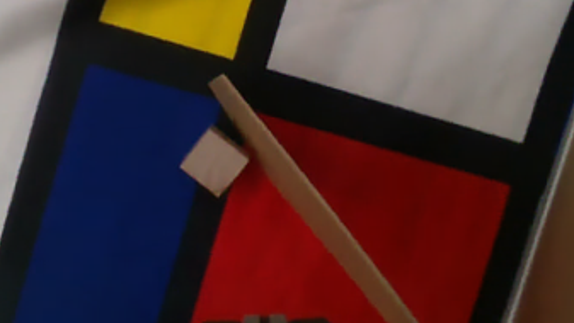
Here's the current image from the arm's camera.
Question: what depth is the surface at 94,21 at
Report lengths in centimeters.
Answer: 44.7 cm

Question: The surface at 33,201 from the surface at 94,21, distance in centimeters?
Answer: 11.4 cm

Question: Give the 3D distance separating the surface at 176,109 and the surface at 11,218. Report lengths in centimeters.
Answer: 11.8 cm

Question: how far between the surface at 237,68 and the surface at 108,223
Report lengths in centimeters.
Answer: 12.2 cm

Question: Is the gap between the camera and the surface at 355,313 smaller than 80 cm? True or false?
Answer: true

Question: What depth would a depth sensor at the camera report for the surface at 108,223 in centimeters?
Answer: 46.8 cm

